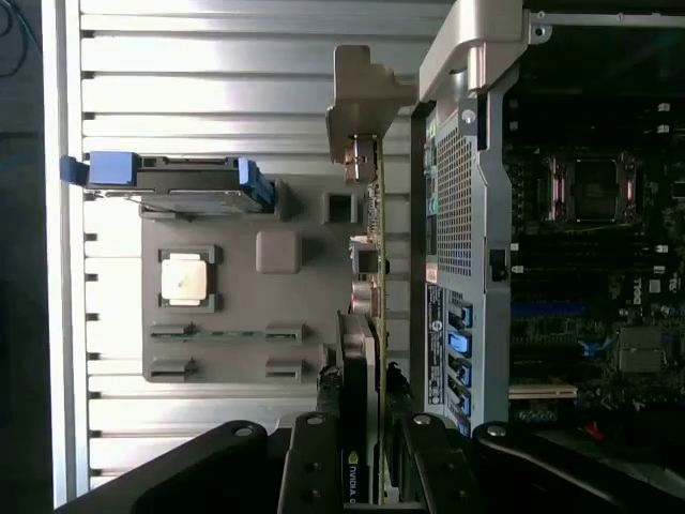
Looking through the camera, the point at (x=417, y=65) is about 0.418 metres away.
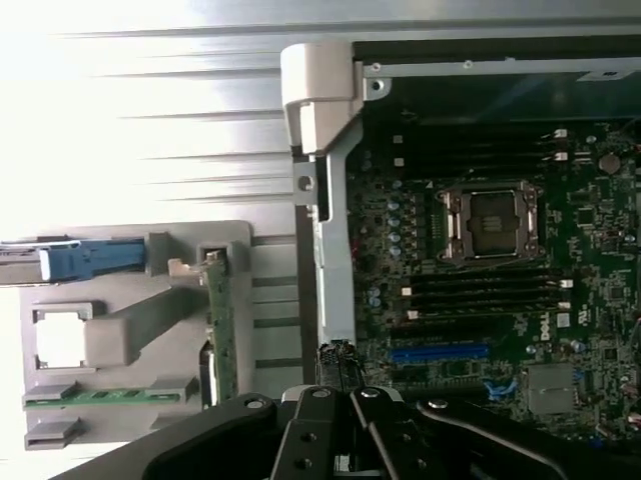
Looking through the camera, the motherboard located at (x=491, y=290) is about 0.361 metres away.
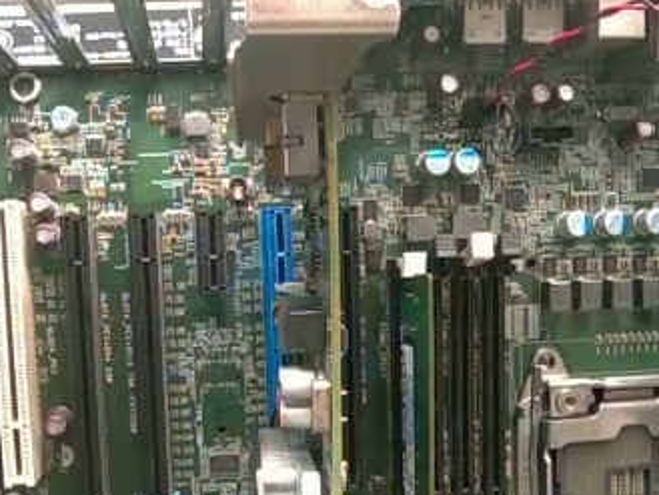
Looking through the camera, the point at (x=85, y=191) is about 0.240 metres away.
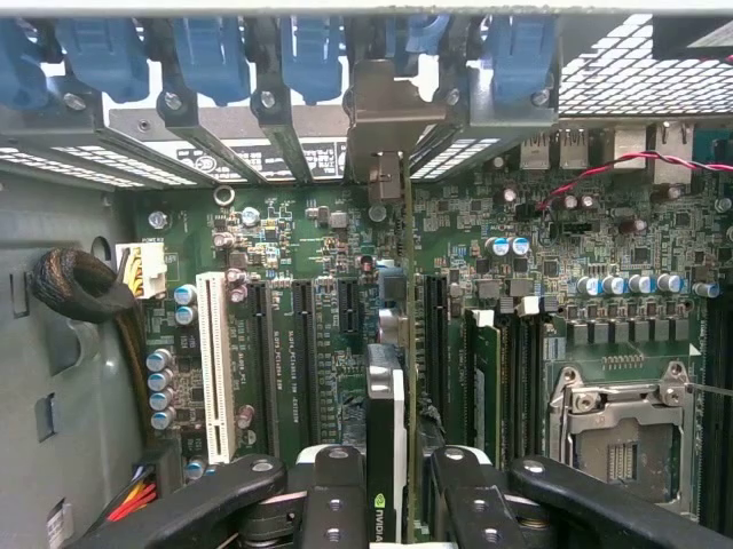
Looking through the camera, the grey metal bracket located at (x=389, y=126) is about 0.106 metres away.
